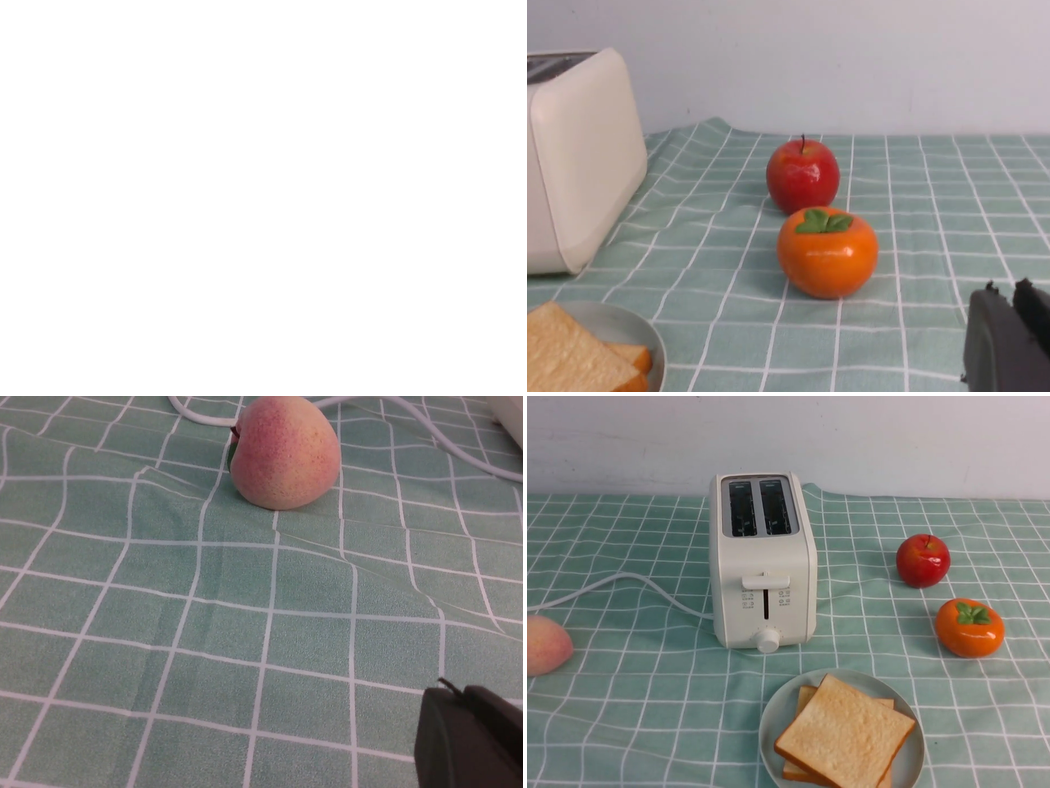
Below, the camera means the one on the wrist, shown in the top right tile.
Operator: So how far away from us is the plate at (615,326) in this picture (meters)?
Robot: ~0.408 m
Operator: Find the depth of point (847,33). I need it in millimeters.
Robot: ~734 mm
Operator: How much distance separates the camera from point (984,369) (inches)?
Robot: ~3.4 in
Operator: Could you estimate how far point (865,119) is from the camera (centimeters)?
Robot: ~78.9 cm
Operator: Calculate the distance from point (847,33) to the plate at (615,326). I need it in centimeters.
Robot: ~51.4 cm
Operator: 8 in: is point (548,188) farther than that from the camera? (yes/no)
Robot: yes
